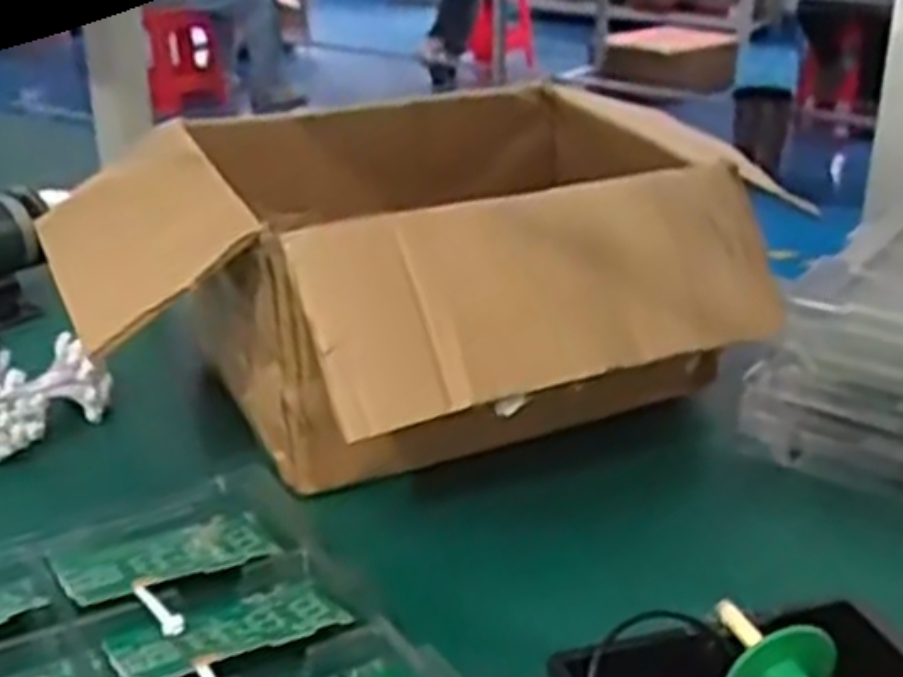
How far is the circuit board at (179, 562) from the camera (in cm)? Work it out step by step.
Endpoints: (58, 583), (268, 533)
True span ≈ 14.6 cm
Span in pixels = √((268 - 58)² + (583 - 533)²) = 216 px
Focal length ≈ 1160 px
Distance = focal length × true span / span in pixels = 1160 × 14.6 / 216 = 78.4 cm
